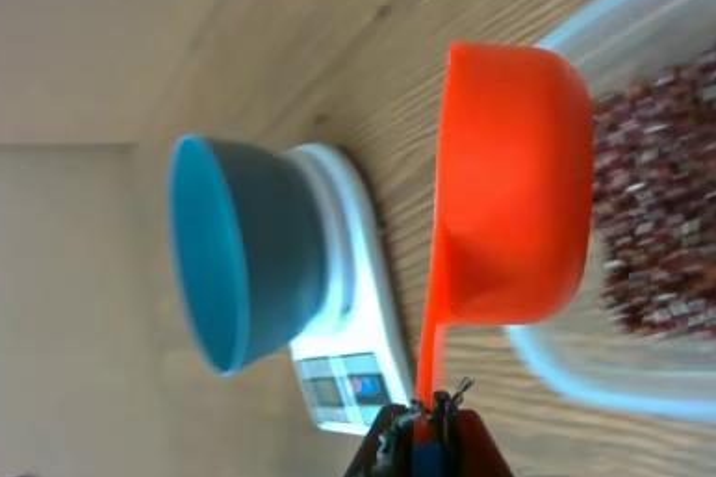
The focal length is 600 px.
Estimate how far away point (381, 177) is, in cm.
41.1
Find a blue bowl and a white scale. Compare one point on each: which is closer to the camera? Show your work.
Blue bowl: pixel (247, 231), depth ≈ 35.0 cm
White scale: pixel (345, 349), depth ≈ 43.5 cm
Compare the depths: 35.0 < 43.5
Closer to the camera: blue bowl
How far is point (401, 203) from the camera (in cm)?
39.6
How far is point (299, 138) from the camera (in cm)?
51.0
